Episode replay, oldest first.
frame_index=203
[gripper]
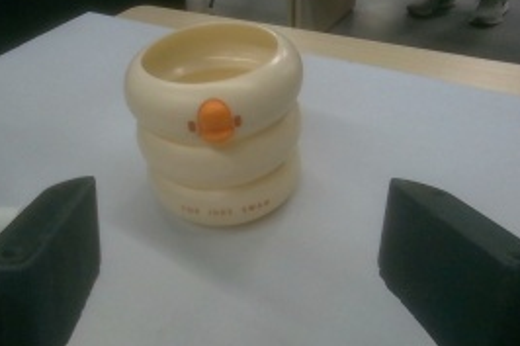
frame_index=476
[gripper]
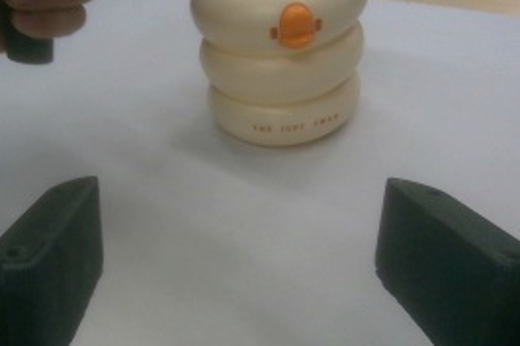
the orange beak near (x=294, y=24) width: 0.02 m
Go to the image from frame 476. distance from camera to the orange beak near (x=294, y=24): 0.22 m
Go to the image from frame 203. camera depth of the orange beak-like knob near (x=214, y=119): 0.21 m
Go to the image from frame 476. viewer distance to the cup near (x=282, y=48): 0.23 m
